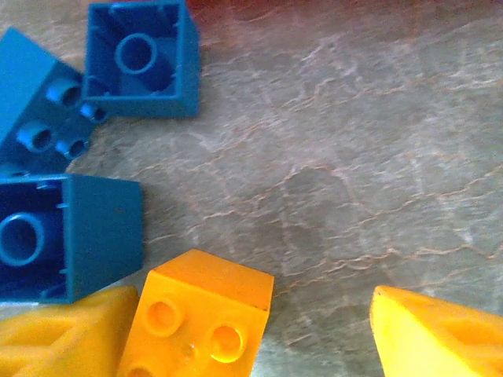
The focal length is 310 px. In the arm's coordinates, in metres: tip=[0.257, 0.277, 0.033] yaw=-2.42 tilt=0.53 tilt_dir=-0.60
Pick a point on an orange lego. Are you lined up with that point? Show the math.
Orange lego: pixel (196, 318)
Going straight down, the gripper lands at: (255, 301)
Error right in the picture ≈ -0.011 m
Error up in the picture ≈ 0.002 m
Picture right, in the arm's axes = (cos(yaw), sin(yaw)) = (cos(-2.42), sin(-2.42)) = (-0.751, -0.661)
Picture up, in the arm's axes = (-sin(yaw), cos(yaw)) = (0.661, -0.751)
Move = error right × picture right + error up × picture up = -0.011 × (-0.751, -0.661) + 0.002 × (0.661, -0.751) = (0.010, 0.006) m
New position = tip + move = (0.257, 0.277) + (0.010, 0.006) = (0.267, 0.283) m
Length of the move = √(0.010² + 0.006²) = 0.012 m
Lined up (within 0.02 m)? 0.012 < 0.02, so yes
